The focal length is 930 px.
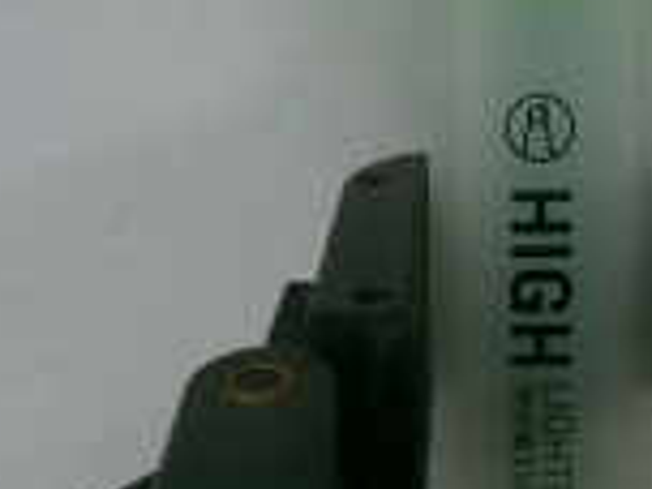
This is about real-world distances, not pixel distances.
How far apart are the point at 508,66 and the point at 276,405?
1.48 inches

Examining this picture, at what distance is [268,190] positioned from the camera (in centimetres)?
14.1

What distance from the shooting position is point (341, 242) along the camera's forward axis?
86 millimetres

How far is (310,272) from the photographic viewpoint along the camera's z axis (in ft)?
0.462

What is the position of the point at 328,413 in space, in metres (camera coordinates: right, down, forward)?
(0.000, 0.012, 0.068)

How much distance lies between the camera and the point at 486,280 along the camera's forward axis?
90mm

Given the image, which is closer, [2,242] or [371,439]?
[371,439]

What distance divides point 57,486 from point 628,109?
0.342 feet

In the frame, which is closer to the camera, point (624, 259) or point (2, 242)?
point (624, 259)

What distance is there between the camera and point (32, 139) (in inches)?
5.76

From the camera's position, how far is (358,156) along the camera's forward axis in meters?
0.139

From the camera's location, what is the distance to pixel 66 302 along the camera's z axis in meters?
0.147

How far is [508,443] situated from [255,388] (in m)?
0.031

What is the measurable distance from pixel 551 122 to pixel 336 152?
0.190 ft

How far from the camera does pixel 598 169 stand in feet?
0.281

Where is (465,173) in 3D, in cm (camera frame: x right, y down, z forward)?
(1.4, -0.7, 8.9)

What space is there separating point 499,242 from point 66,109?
82 mm

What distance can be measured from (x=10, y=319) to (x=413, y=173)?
0.249ft

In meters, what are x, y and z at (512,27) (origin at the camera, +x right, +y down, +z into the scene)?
(0.017, -0.020, 0.084)

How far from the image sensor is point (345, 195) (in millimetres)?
96

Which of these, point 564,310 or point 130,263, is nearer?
point 564,310
